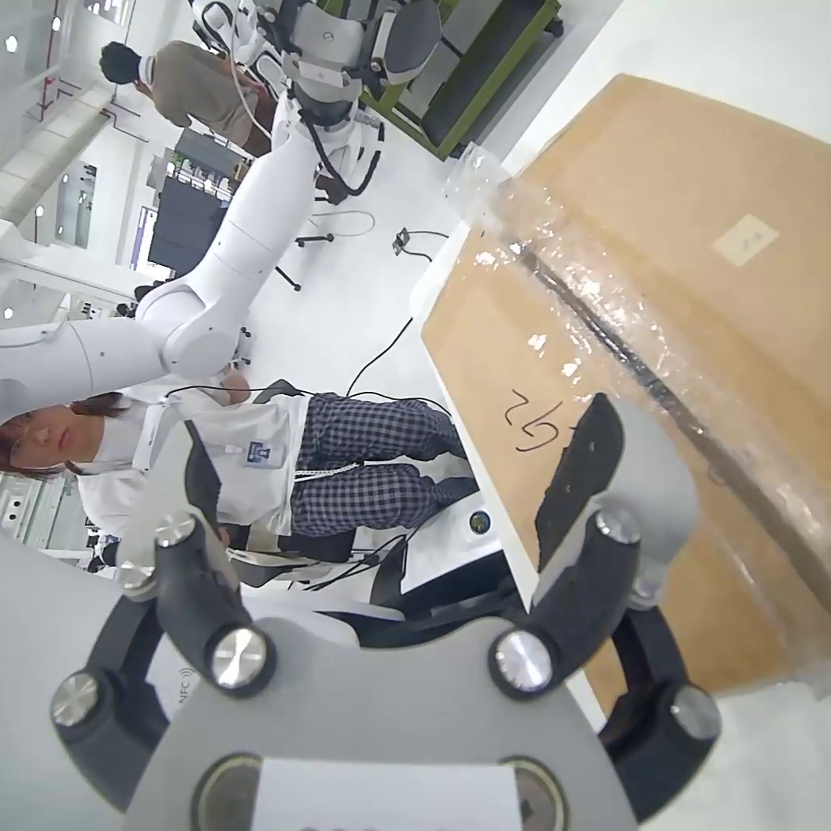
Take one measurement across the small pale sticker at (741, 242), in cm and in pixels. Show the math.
Physical size ≈ 2.2 cm
Endpoints: (725, 258), (764, 223)
Size in the image = sqrt((764 - 725)^2 + (258 - 223)^2) = 52 px
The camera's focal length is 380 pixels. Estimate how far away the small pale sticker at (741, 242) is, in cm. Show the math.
Depth = focal length * physical size / size in the image = 380 * 2.2 / 52 = 16.1 cm
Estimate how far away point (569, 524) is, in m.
0.082
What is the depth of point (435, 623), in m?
0.761
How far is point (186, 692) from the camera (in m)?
0.311
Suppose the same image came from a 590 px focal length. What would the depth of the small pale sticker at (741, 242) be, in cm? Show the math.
Depth = focal length * physical size / size in the image = 590 * 2.2 / 52 = 25.0 cm
